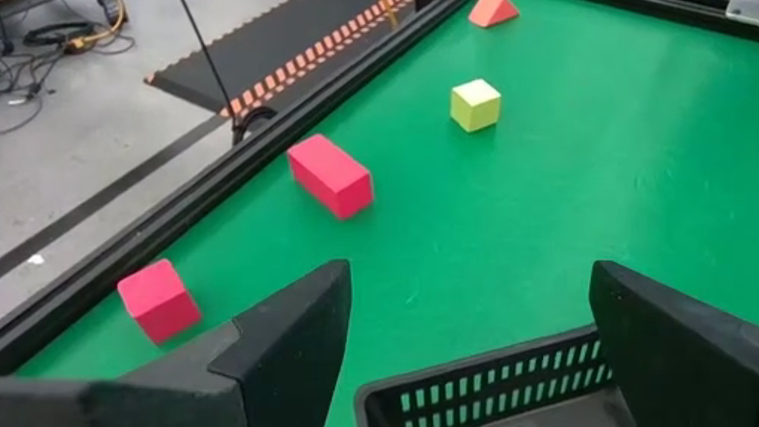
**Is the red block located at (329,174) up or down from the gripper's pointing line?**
down

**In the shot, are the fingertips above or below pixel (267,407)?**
above

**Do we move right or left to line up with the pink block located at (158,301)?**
left

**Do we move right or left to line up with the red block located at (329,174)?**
left

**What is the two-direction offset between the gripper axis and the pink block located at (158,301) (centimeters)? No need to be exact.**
left 16, down 9

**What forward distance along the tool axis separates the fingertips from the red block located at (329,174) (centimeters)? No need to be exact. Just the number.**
23

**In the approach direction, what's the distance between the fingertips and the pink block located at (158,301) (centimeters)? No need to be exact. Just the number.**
14

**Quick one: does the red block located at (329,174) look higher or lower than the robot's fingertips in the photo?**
higher

